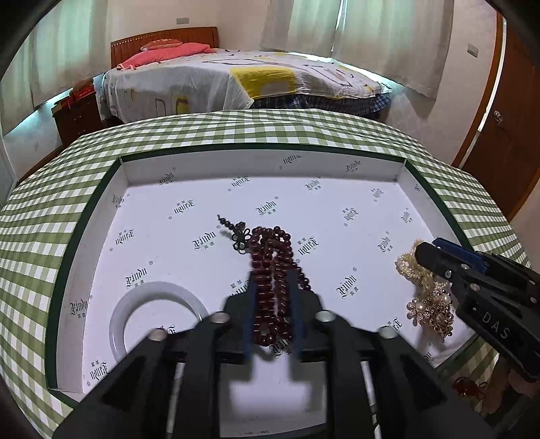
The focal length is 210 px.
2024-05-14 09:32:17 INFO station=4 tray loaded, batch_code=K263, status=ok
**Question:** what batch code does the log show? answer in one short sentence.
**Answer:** the batch code is K263.

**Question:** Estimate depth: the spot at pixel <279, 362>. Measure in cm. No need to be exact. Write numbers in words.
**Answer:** ten centimetres

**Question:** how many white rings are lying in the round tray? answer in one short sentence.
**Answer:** there is one white ring in the tray.

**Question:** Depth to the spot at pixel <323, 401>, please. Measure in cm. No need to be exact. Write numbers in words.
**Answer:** eight centimetres

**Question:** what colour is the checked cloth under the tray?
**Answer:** green and white

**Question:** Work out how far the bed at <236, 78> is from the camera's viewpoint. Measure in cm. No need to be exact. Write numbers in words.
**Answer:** thirty-seven centimetres

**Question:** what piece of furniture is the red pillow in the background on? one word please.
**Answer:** bed

